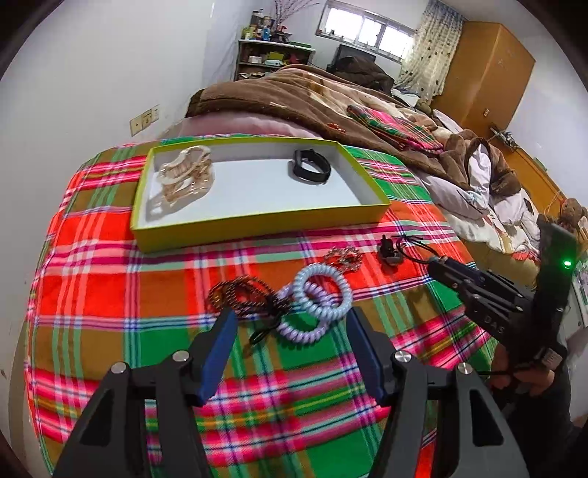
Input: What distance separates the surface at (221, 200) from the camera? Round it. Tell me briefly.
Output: Depth: 24 cm.
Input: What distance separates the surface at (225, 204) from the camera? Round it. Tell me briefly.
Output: Depth: 23 cm.
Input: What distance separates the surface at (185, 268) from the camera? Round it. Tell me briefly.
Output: Depth: 18 cm.
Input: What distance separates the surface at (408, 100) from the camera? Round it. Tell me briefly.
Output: Depth: 179 cm.
